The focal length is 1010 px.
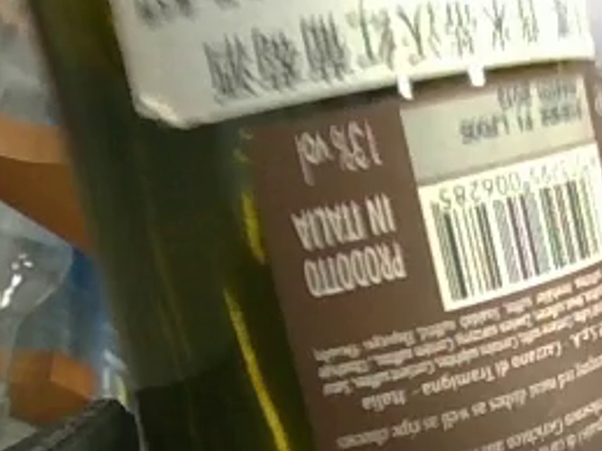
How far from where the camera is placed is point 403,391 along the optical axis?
0.366ft

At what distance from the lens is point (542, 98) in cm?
11.8

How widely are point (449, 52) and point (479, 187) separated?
0.015 metres

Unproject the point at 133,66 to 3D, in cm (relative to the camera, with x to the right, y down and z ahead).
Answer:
(-1.8, -1.8, 11.9)

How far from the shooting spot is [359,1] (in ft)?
0.367

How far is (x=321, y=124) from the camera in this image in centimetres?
11.2

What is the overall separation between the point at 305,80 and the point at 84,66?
0.095 ft

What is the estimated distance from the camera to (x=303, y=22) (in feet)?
0.367

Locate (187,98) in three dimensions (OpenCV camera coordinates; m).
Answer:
(-0.012, -0.014, 0.116)

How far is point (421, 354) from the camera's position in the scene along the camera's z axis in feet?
0.366

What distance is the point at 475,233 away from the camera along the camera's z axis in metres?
0.113

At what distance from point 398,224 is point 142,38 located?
0.117 ft

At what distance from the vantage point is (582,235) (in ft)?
0.390

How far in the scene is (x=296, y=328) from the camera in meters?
0.113

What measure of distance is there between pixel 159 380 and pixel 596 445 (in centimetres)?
5.4

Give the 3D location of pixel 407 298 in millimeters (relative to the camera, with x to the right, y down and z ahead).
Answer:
(12, 8, 111)

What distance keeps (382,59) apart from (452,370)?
3.5 centimetres
